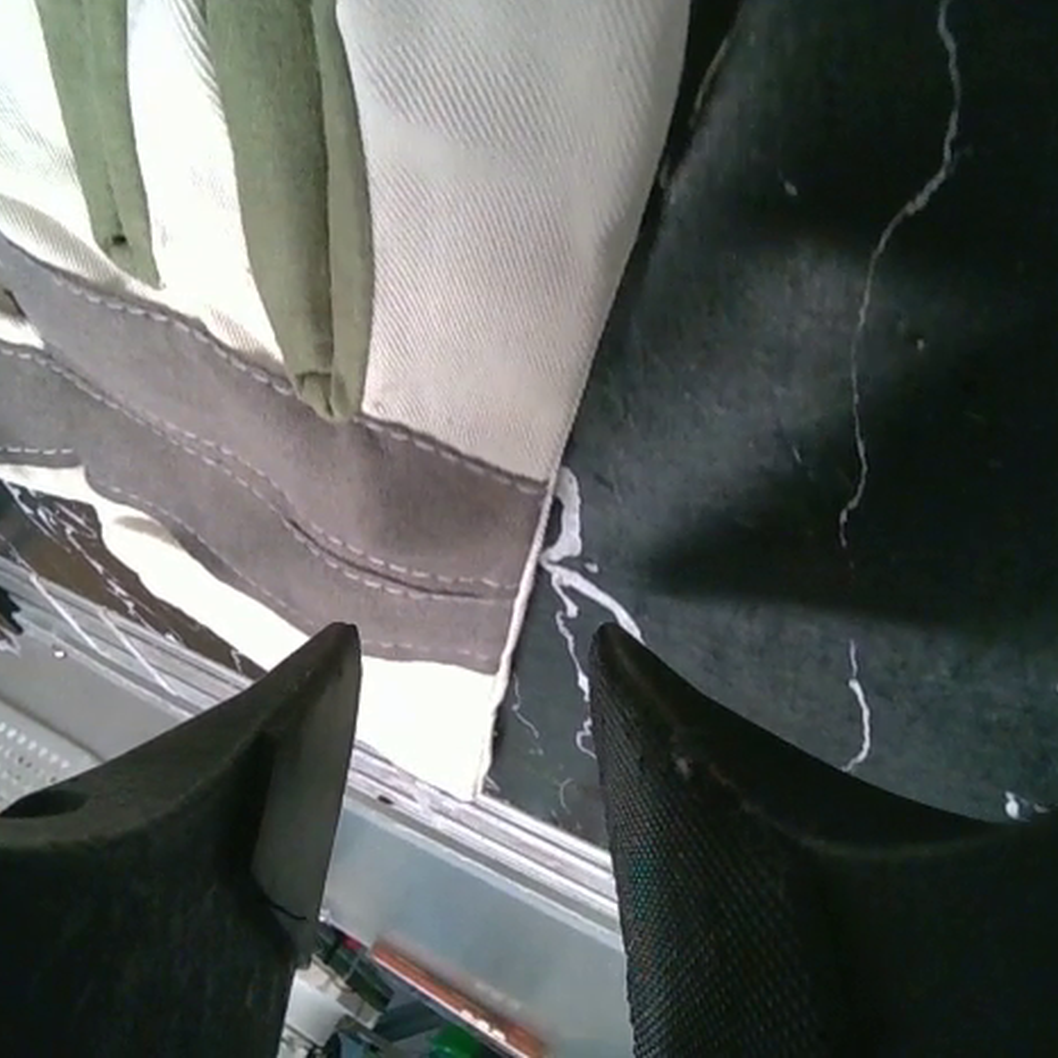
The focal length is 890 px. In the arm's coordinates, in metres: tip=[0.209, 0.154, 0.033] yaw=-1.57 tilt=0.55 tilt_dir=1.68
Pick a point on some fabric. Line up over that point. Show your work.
Fabric: at (82, 1)
Going straight down, the gripper lands at: (525, 568)
Offset right in the picture ≈ -0.064 m
Offset up in the picture ≈ 0.082 m
Picture right, in the arm's axes = (cos(yaw), sin(yaw)) = (cos(-1.57), sin(-1.57)) = (0.001, -1.000)
Picture up, in the arm's axes = (-sin(yaw), cos(yaw)) = (1.000, 0.001)
Move = offset right × picture right + offset up × picture up = -0.064 × (0.001, -1.000) + 0.082 × (1.000, 0.001) = (0.082, 0.064) m
New position = tip + move = (0.209, 0.154) + (0.082, 0.064) = (0.291, 0.218) m
Distance to move = √(0.082² + 0.064²) = 0.104 m
Already lined up (within 0.02 m)? 0.104 ≥ 0.02, so no
